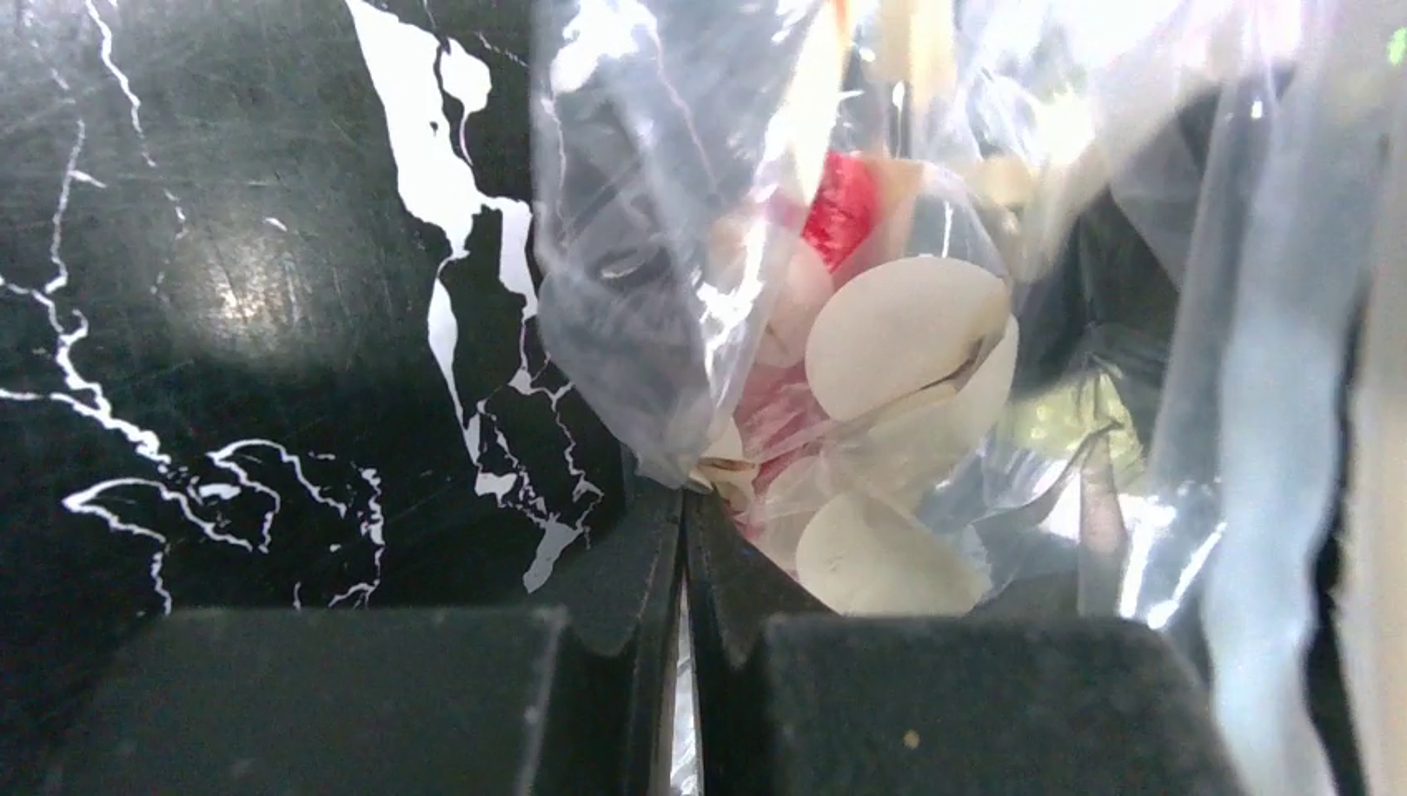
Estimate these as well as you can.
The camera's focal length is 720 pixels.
Tell me the distance from the viewpoint to the red fruit @ <842, 219>. Tell me briefly. Answer: The camera is 11 cm from the red fruit @ <842, 219>.
the red fruit @ <842, 219>, width
Tell me briefly. Answer: That'd be about 1 cm.
